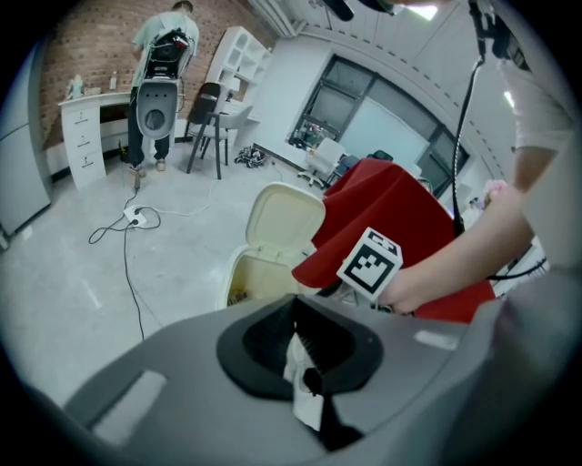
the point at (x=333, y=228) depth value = 35.6 centimeters
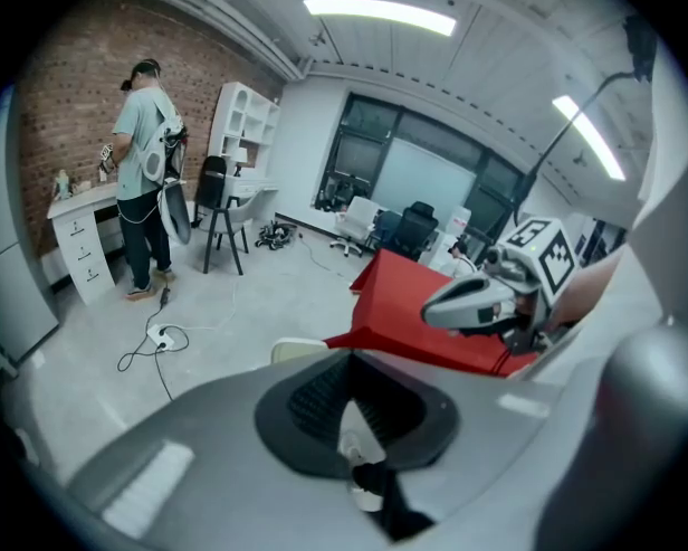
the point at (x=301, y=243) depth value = 247.5 centimeters
